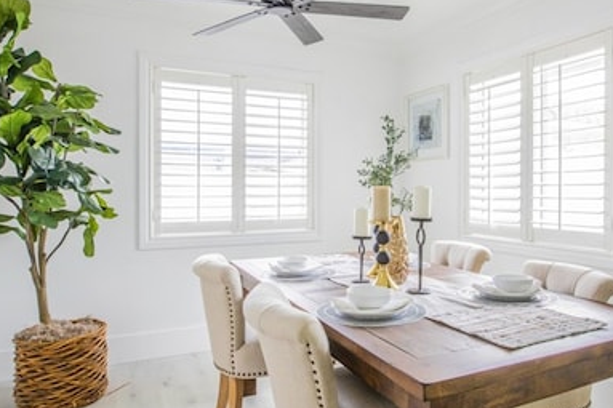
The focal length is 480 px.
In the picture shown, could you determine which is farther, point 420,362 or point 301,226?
point 301,226

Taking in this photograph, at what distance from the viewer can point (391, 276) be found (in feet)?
7.15

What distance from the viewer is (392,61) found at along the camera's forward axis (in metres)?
4.66

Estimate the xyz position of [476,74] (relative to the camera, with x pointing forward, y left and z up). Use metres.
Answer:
(3.63, -1.33, 1.01)

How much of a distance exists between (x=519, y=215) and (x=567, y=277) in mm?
1260

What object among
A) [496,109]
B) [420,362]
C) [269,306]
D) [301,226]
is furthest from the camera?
[301,226]

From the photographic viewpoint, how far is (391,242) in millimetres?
2185

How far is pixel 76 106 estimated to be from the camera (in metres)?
3.06

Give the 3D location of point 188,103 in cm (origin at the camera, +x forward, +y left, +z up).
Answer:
(400, 91, 79)

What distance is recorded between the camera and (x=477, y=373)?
1.14 m

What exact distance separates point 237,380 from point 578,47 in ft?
8.86

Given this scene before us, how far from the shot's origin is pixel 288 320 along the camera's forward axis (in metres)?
1.37

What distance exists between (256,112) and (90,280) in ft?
5.97

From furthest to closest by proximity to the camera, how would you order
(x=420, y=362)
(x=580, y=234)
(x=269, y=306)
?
(x=580, y=234) > (x=269, y=306) > (x=420, y=362)

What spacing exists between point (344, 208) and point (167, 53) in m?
1.94

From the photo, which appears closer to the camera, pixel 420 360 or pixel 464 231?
pixel 420 360

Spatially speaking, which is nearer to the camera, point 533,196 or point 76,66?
point 533,196

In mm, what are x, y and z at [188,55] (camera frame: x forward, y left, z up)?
(3972, 902, 1163)

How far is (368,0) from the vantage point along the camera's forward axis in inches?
135

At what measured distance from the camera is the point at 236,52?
410 cm

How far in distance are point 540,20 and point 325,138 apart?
79.3 inches

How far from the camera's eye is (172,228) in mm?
3982

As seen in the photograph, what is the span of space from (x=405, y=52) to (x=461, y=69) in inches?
36.1
